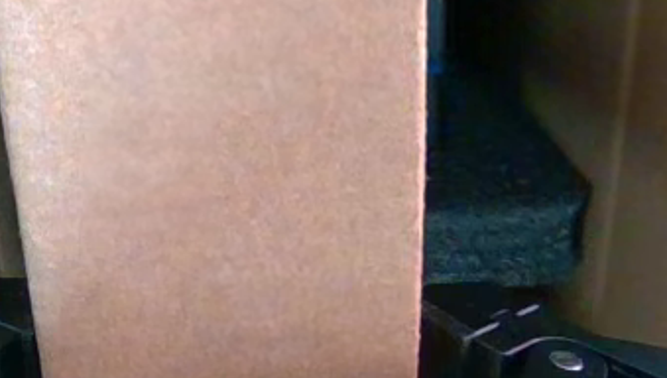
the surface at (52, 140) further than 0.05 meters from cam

Yes

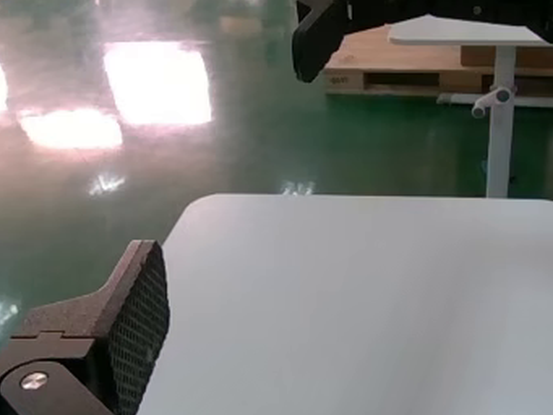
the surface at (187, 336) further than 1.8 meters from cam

No

